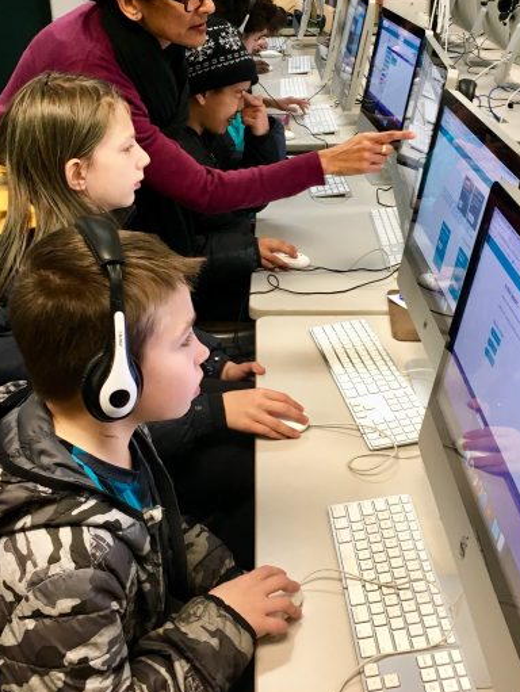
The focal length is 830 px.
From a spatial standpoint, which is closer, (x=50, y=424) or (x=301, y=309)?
(x=50, y=424)

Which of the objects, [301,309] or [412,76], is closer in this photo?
[301,309]

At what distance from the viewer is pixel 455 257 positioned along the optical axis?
122cm

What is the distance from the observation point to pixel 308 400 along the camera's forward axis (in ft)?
4.65

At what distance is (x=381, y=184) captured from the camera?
2.52m

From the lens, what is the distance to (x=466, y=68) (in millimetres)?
4064

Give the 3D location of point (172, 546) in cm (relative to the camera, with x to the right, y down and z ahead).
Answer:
(-12, 28, 117)

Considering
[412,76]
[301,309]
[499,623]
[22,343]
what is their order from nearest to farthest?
1. [499,623]
2. [22,343]
3. [301,309]
4. [412,76]

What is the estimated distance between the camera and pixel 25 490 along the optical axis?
2.83ft

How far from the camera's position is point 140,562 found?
3.15ft

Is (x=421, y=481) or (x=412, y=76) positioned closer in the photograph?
(x=421, y=481)

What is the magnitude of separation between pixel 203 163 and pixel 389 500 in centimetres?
139

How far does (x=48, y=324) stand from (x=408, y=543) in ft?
1.74

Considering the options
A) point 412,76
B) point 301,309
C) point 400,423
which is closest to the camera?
point 400,423

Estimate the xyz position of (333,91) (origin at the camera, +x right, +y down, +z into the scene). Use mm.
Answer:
(325, -1119, 3655)

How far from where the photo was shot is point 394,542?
107 cm

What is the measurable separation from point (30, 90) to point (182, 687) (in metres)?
1.02

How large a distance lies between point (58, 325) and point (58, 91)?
2.23 feet

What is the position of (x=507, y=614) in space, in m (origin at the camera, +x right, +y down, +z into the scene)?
(0.24, 0.26, 0.79)

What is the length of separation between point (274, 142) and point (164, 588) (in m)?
1.94

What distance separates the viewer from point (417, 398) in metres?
1.38

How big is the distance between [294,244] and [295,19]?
3.98 metres

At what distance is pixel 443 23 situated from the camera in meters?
2.97
